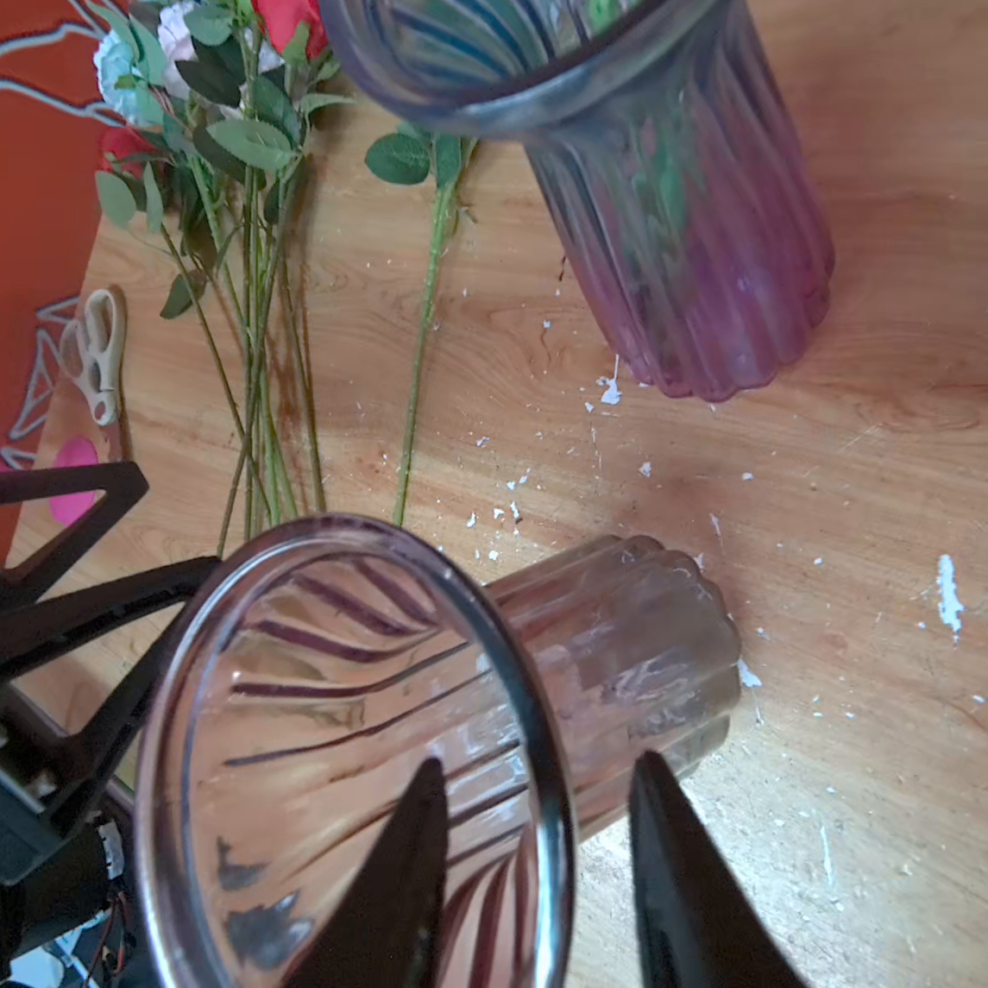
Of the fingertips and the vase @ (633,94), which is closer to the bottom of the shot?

the fingertips

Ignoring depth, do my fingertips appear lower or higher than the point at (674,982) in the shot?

higher

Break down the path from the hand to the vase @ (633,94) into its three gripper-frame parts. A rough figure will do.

right by 2cm / up by 10cm / forward by 6cm

